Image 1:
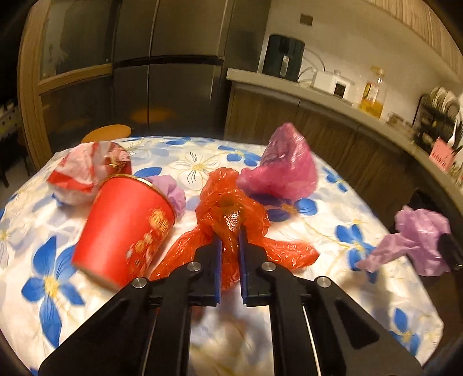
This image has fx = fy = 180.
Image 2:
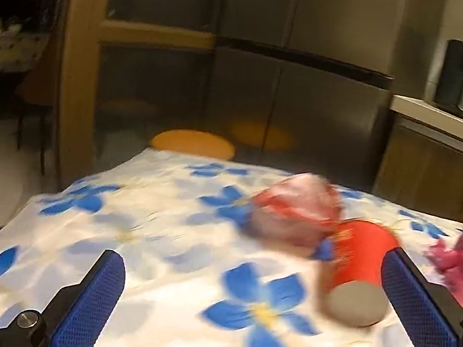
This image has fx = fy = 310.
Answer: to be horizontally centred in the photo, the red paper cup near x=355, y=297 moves left.
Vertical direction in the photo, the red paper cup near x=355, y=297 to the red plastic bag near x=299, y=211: up.
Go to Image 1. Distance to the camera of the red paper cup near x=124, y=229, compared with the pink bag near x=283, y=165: closer.
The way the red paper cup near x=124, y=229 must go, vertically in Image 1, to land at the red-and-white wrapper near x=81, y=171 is up.
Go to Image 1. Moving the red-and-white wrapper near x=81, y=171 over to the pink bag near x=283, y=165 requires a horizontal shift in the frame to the right.
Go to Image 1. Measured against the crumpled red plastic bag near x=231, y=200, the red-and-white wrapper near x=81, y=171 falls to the left in the image.
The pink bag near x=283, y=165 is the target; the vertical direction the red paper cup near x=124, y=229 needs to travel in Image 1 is up.
